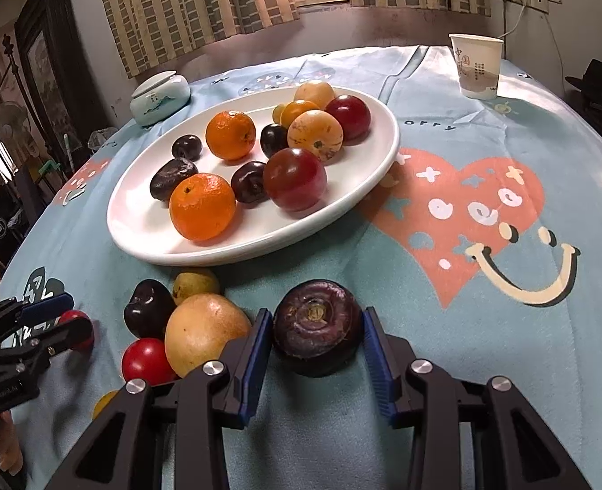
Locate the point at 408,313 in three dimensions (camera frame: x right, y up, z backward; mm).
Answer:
(51, -33, -121)

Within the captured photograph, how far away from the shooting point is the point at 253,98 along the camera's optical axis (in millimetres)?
295

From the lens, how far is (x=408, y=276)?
134mm

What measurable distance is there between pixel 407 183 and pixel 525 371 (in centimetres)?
14.3

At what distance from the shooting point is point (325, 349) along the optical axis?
0.105 m

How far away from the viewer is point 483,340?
0.100 meters

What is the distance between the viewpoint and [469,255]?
131mm

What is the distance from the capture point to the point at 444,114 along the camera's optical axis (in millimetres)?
233

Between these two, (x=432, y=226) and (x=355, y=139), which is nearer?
(x=432, y=226)

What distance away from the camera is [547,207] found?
130 millimetres

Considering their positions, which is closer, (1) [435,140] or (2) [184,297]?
(2) [184,297]

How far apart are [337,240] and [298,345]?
0.072m

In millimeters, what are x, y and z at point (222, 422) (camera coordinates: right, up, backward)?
(-24, -51, -66)

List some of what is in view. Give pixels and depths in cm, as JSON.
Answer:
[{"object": "white plate", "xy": [144, 232], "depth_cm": 19.4}]

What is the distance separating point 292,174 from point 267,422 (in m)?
0.129

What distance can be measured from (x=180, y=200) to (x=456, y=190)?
0.599ft

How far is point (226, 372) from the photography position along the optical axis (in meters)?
0.078

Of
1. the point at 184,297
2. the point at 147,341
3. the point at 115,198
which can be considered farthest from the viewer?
the point at 115,198
